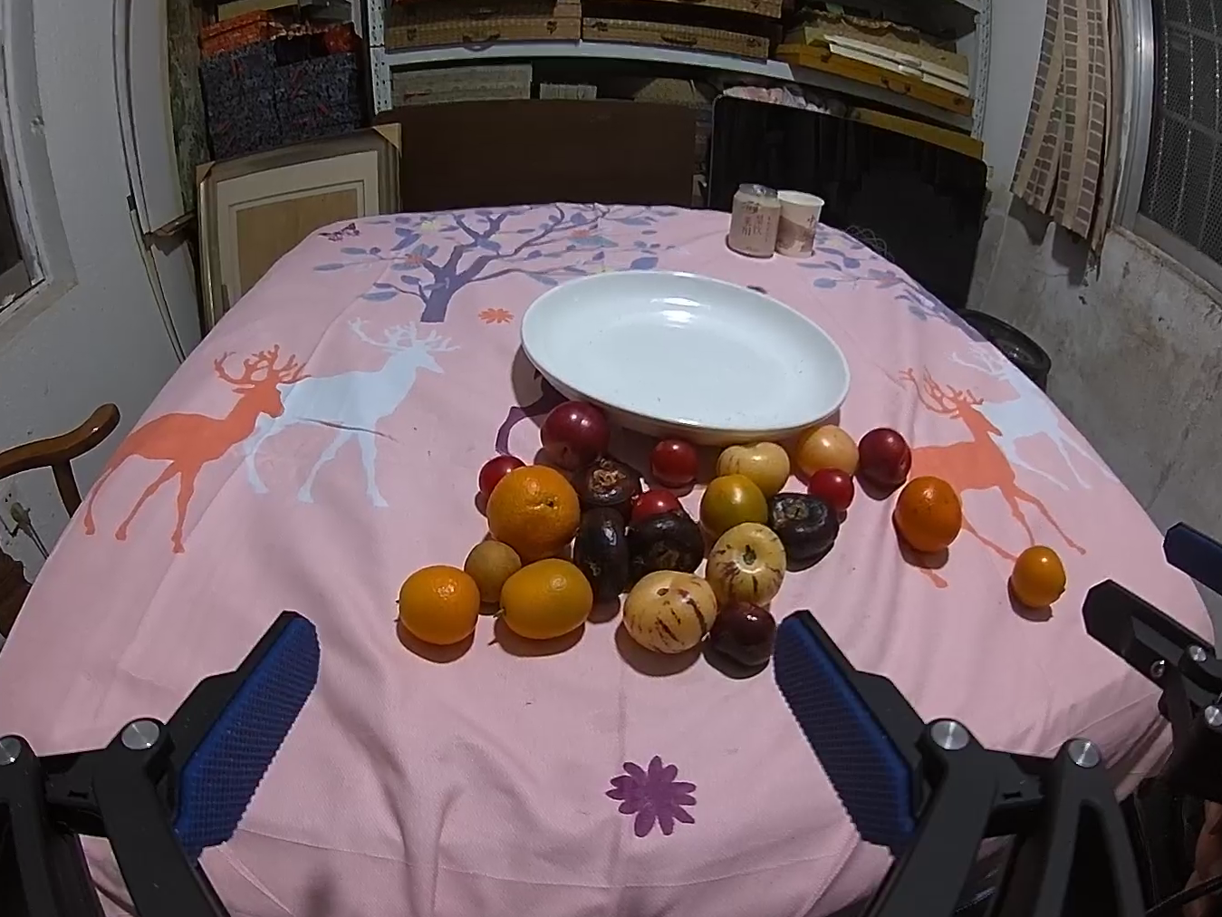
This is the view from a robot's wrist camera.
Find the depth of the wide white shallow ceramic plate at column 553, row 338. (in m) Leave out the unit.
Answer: 0.436
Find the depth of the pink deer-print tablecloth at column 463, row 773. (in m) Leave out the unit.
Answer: 0.188
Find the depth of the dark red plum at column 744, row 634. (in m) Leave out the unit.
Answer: 0.223
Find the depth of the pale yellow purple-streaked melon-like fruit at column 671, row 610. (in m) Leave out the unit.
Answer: 0.221
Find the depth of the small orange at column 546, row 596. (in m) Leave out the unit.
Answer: 0.236
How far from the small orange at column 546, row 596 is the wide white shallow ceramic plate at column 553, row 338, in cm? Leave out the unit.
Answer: 25.4
